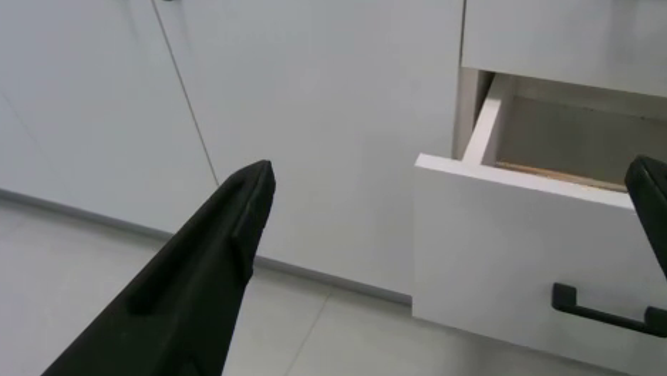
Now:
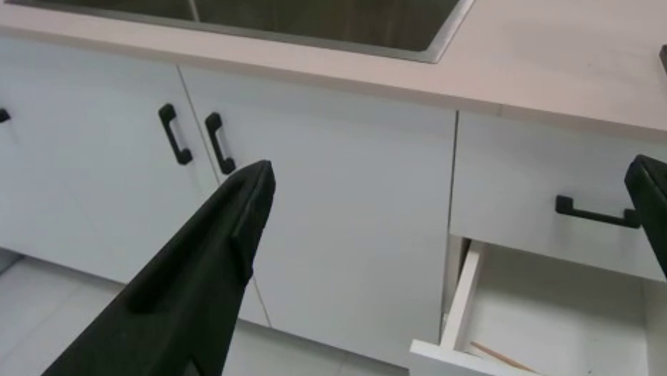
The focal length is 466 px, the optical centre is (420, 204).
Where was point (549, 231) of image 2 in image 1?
[599, 44]
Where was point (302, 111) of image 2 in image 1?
out of view
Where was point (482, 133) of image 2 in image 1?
out of view
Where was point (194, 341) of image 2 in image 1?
on the gripper
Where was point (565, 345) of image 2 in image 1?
hidden
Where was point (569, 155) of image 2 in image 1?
out of view
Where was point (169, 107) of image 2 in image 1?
out of view
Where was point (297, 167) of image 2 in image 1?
out of view
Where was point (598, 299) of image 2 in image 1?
hidden
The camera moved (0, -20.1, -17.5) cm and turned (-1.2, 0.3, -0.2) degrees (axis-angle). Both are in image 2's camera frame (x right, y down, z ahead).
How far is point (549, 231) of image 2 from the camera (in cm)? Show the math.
Same point in image 1: (599, 44)
Lens distortion: small
Without the rotation = (599, 44) rotated by (1.2, -0.3, 0.2) degrees = (598, 34)
Disparity in y = 34 - 231 = -197 px
Pixels from centre = 34 - 204 = -170 px
Depth = (focal length * move down - pixels from centre * move ahead) / disparity = (466 * (-20.1) - (-170) * (-17.5)) / (-197) = (-9366.6 - 2975) / (-197) = -12341.6 / (-197) = 62.6 cm
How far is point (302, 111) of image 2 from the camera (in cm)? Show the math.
Same point in image 1: out of view, so can't triangulate
Depth by eye ~ 60.4 cm
